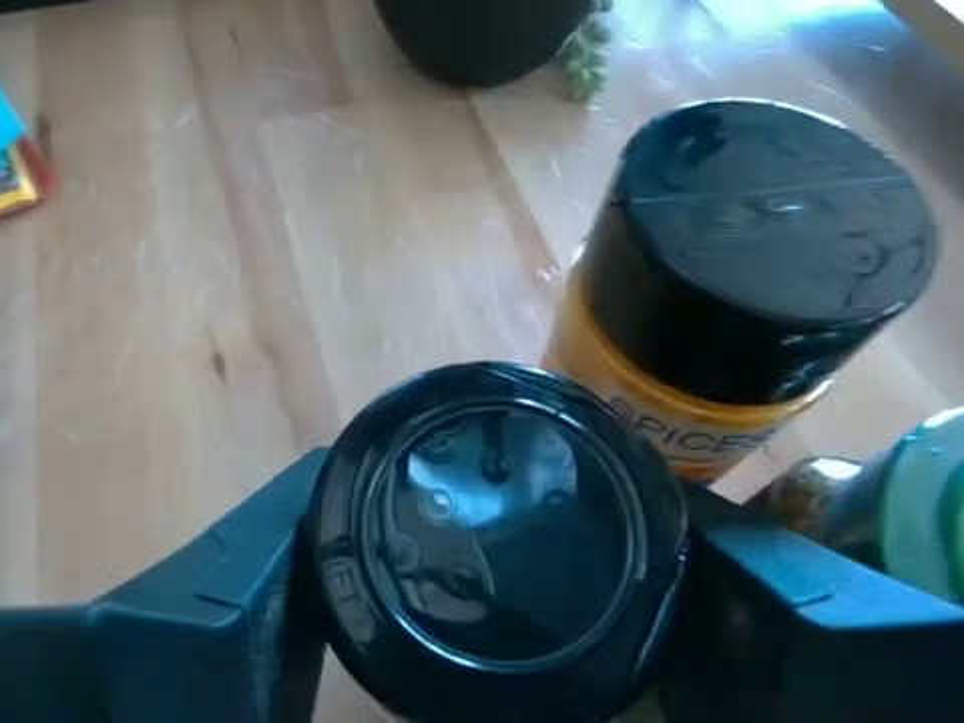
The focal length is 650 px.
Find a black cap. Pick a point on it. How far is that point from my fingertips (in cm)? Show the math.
Where the fingertips would meet: at (477, 473), depth: about 10.9 cm
Black cap: at (760, 254), depth: about 8.5 cm
Ahead = object depth - fingertip depth = 8.5 - 10.9 = -2.4 cm
Right of the fingertips: about 3.5 cm
Down from the fingertips: about -3.3 cm
Straight-line distance = sqrt(ahead^2 + right^2 + down^2) = sqrt((-2.4)^2 + 3.5^2 + (-3.3)^2) = 5.4 cm
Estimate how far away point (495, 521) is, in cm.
7.5
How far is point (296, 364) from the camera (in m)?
0.20
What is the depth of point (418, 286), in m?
0.22
